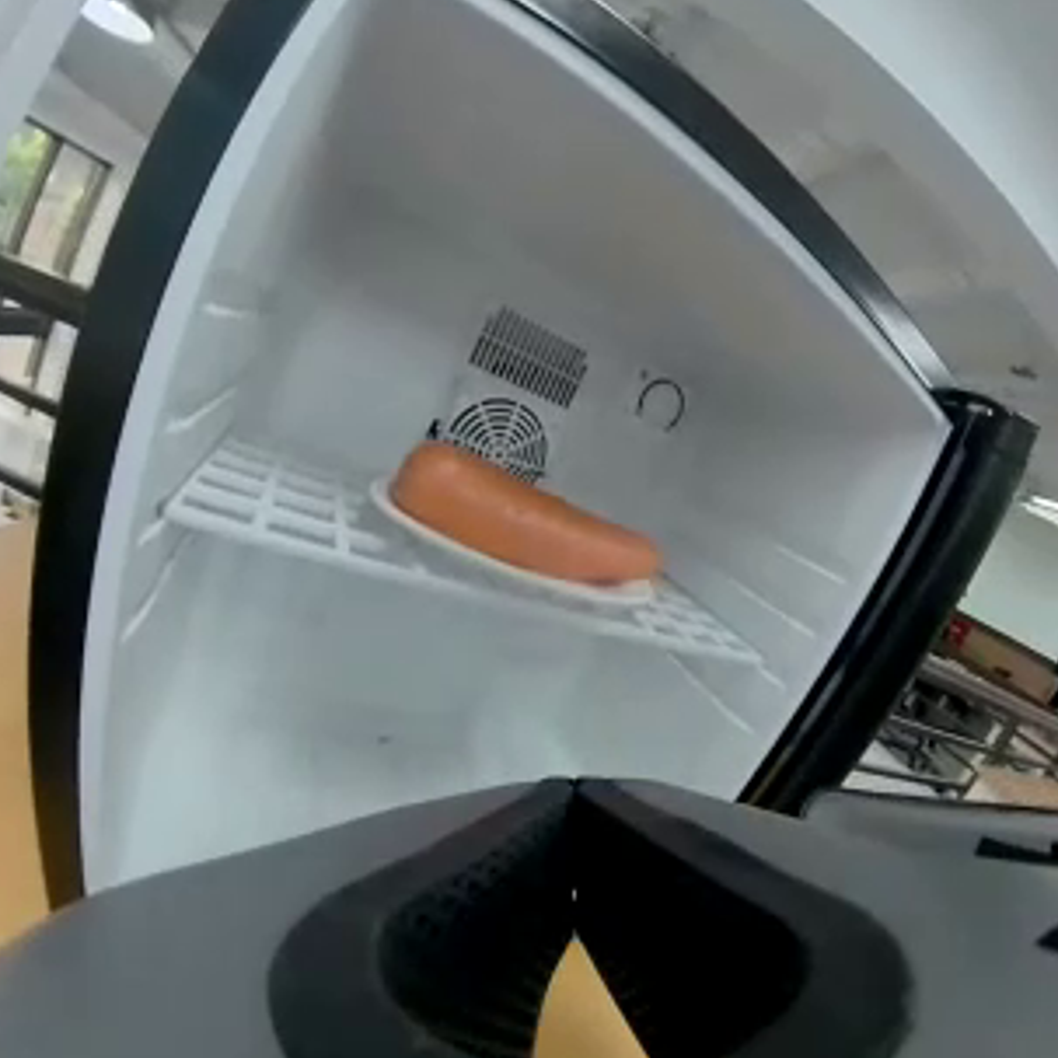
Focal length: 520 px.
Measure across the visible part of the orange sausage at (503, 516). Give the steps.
True span ≈ 12.8 cm
Edge pixels: (403, 469), (633, 579)
Apparent span = √((633 − 403)² + (579 − 469)²) = 255 px
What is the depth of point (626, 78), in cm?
13.5
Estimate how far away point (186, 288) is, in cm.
11.2
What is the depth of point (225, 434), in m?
0.26
